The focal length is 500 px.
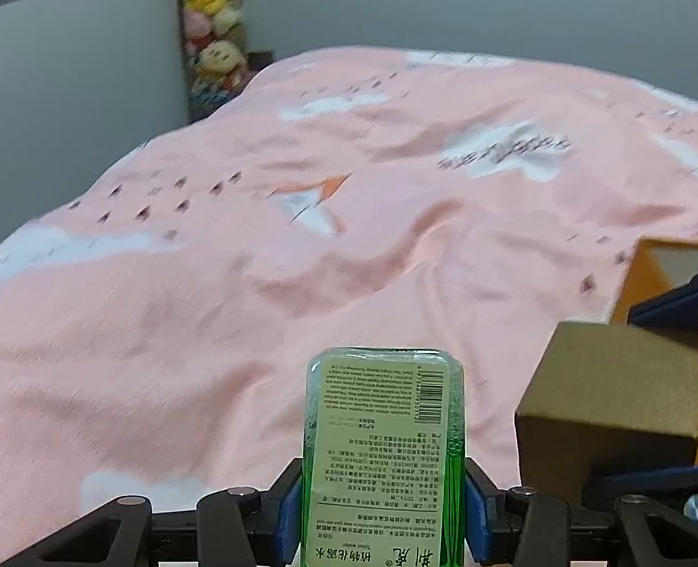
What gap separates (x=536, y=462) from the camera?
0.14 meters

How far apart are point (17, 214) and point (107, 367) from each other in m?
1.40

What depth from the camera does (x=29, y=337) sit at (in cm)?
20.3

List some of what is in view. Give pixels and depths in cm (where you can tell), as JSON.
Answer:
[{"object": "rumpled pink bed cover", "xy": [318, 204], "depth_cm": 48.9}, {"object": "green liquid bottle", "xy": [382, 440], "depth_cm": 10.3}, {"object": "open orange carton", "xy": [645, 285]}]

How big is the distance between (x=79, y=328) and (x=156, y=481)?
0.09m

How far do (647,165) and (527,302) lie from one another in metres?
0.36

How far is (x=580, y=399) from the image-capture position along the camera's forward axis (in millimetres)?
134

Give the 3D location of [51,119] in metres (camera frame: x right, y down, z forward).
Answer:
(-0.953, -0.556, 1.342)

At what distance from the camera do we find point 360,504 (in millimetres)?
97

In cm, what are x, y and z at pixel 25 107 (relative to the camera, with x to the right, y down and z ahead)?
(-97.7, -56.3, 121.5)

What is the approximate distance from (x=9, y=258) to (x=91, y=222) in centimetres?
10.9

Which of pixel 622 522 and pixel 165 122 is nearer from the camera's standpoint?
pixel 622 522

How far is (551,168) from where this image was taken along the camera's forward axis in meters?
0.57

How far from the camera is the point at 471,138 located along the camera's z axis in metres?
0.62

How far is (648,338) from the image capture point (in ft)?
0.47

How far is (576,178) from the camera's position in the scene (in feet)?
1.78

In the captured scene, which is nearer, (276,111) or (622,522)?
(622,522)

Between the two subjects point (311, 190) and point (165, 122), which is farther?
point (165, 122)
